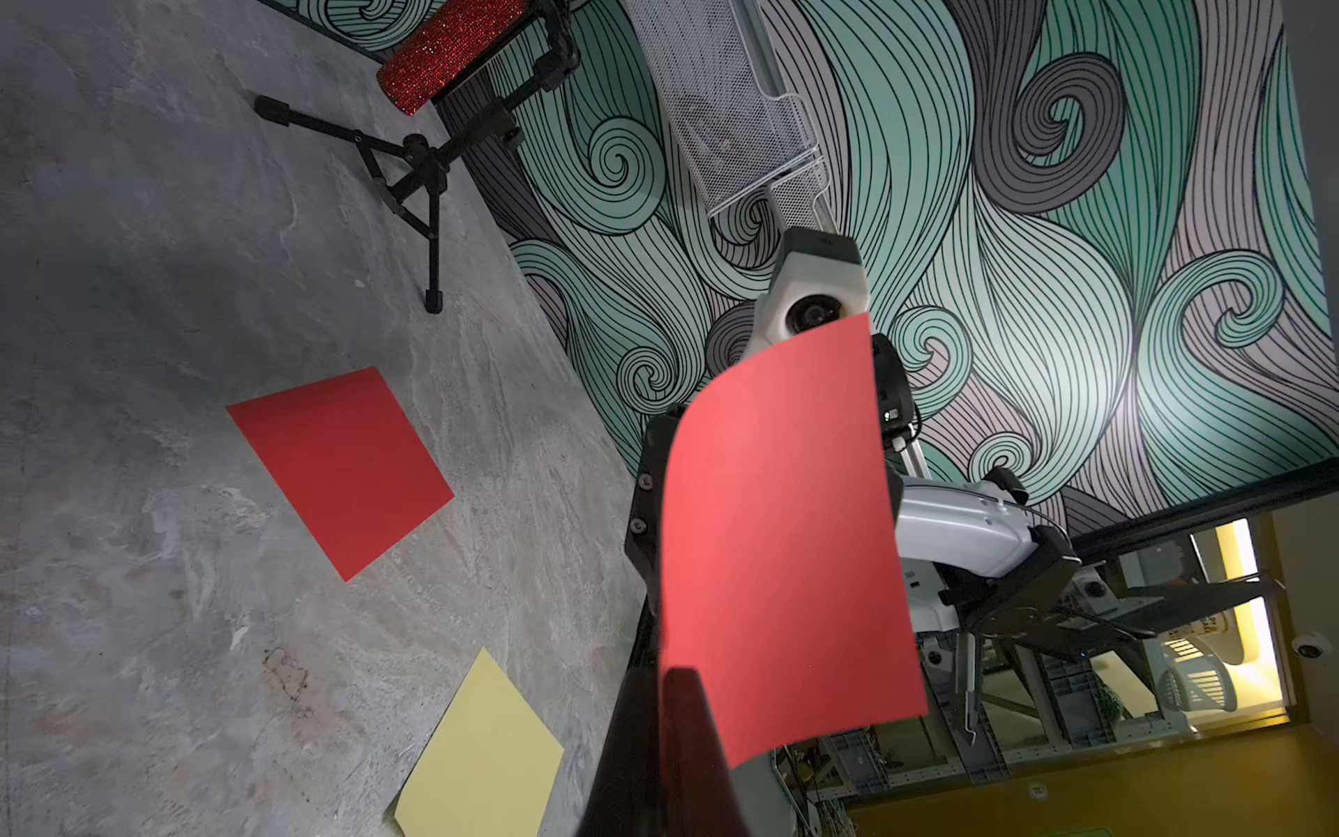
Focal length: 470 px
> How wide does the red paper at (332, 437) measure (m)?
0.110
